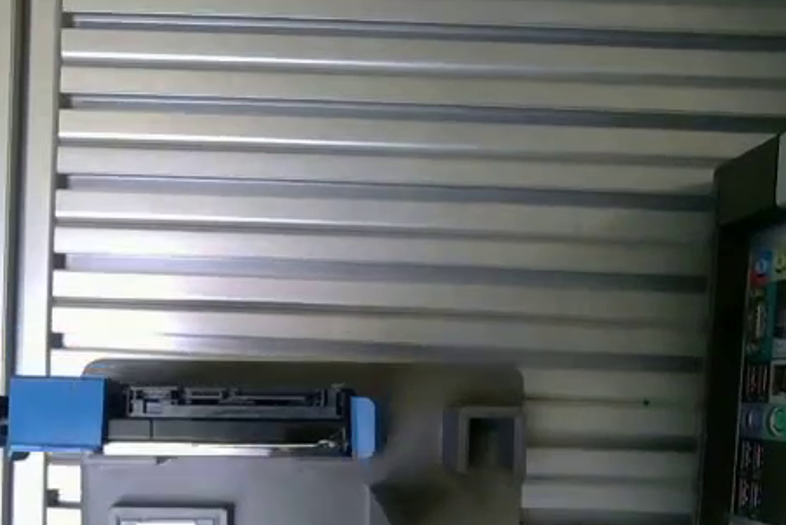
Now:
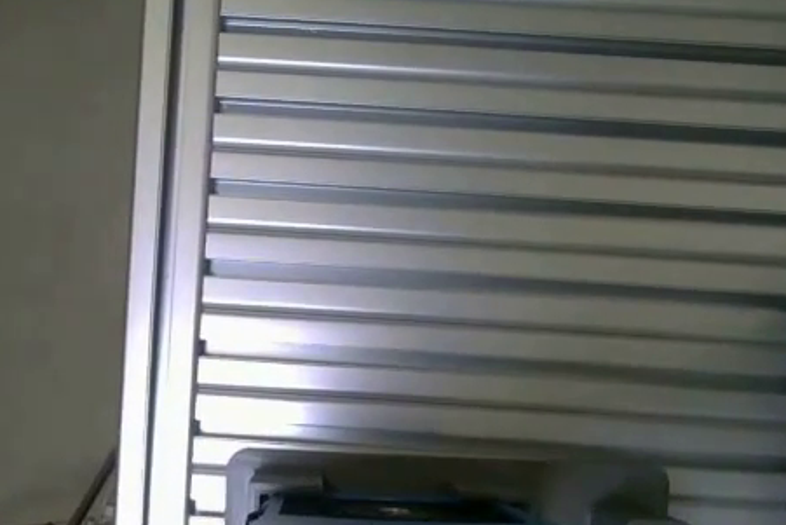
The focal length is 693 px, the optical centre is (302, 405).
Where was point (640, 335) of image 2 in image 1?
[495, 238]
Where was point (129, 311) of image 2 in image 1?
out of view
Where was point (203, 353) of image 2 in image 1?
[58, 266]
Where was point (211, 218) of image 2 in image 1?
[62, 133]
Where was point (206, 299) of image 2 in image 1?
[60, 212]
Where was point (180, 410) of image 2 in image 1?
[37, 323]
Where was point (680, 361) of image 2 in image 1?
[536, 263]
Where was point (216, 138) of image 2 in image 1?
[65, 53]
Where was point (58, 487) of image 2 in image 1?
hidden
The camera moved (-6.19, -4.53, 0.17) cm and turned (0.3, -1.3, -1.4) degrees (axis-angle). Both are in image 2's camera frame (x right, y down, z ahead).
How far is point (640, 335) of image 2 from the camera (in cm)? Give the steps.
In image 1: (495, 238)
Lens distortion: small
With the camera's turn undone = (495, 238) rotated by (-0.3, 1.3, 1.4) degrees = (516, 246)
Disparity in x = 516 - 640 = -124 px
Pixels from centre = 516 - 302 = 214 px
Depth = (focal length * move right - pixels from centre * move ahead) / disparity = (693 * (-6.19) - 214 * 0.17) / (-124) = (-4289.67 - 36.38) / (-124) = -4326.05 / (-124) = 34.9 cm
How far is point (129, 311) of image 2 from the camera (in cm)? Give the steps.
In image 1: out of view, so can't triangulate
Depth ~ 35.2 cm
